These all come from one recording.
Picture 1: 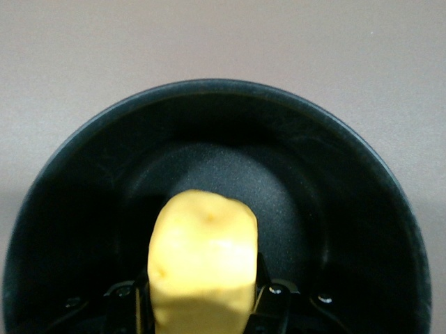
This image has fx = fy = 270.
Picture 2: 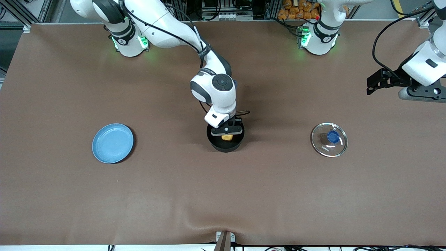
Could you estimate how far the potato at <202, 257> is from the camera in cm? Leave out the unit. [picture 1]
12.3
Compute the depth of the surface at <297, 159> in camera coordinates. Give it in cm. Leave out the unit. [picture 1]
17.9
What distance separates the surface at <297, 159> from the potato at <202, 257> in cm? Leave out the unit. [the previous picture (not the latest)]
9.3
